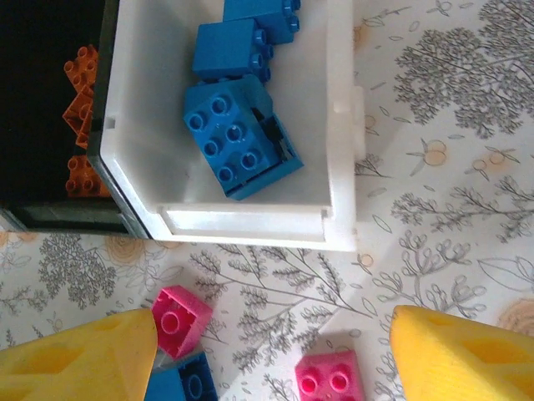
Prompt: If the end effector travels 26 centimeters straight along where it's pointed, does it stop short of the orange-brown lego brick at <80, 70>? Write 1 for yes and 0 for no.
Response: 0

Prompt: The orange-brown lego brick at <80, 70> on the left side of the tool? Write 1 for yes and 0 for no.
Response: 1

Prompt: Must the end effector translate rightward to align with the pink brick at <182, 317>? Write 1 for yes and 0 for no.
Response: 0

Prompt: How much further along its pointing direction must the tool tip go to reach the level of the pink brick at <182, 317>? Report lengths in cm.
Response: It's 7.9 centimeters.

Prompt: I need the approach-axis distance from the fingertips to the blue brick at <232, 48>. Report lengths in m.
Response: The blue brick at <232, 48> is 0.148 meters ahead.

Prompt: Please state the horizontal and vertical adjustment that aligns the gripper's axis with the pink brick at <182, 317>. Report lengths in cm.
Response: Move 5.3 centimeters left and 7.6 centimeters down.

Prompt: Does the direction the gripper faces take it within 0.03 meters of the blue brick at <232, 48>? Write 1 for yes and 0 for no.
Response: 0

